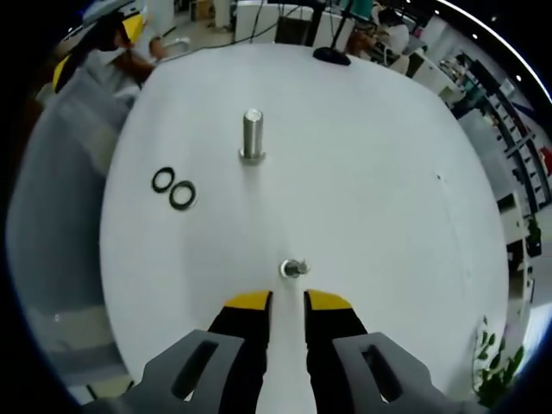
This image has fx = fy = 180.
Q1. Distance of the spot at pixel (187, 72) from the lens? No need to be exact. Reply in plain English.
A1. It's 267 mm away.

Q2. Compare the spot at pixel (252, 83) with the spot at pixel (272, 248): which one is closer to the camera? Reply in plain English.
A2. The spot at pixel (272, 248) is nearer.

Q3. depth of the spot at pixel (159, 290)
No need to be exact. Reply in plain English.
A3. 145 mm, roughly.

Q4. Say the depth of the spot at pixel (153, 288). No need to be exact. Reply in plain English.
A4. Maybe 143 mm.

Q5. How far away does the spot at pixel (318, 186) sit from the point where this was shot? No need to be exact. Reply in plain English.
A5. 210 mm.

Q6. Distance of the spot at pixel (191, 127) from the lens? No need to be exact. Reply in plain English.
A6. Roughly 215 mm.

